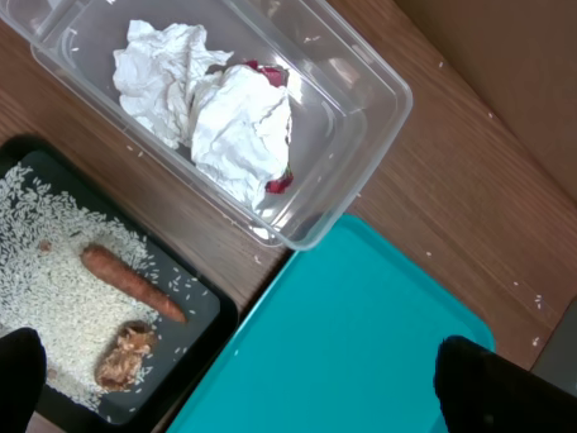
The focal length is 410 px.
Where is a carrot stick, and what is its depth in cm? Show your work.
Location: (104, 263)
Edge pixels: (84, 249), (177, 321)
Apparent span = sqrt((177 - 84)^2 + (321 - 249)^2) = 118 px
Real span ≈ 11.6 cm
Depth = focal length * real span / apparent span = 410 * 11.6 / 118 = 40.3 cm
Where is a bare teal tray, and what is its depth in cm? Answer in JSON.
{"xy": [323, 369], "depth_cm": 46.8}
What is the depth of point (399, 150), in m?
0.49
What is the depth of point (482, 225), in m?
0.52
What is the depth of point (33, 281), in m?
0.39
